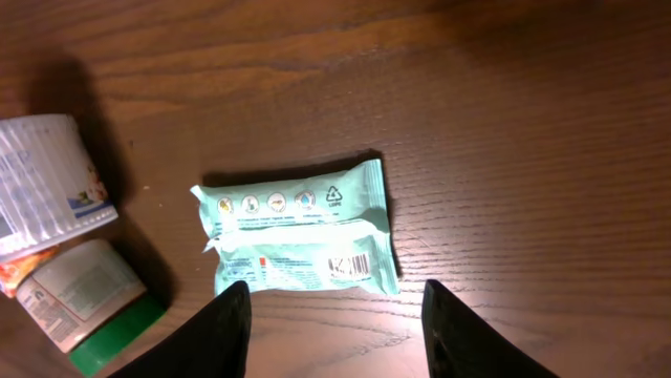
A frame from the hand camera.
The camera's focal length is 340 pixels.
- the light-blue packet at (297,231) axial distance ahead of gripper: 0.110m
- the light-blue packet at (297,231) lateral side vs the fingertips: Left
